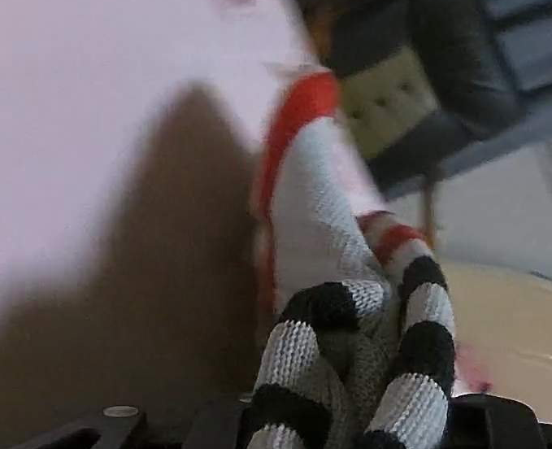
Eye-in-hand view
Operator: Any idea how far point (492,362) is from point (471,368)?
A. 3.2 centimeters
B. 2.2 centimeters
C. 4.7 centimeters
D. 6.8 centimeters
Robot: D.
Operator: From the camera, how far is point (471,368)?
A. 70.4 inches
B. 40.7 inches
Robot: A.
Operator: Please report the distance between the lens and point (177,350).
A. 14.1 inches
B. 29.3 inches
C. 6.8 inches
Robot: C.
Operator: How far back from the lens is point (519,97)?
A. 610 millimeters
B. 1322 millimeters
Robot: B.
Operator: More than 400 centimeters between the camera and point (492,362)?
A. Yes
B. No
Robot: B.
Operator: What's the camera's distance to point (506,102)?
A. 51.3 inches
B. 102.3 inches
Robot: A.
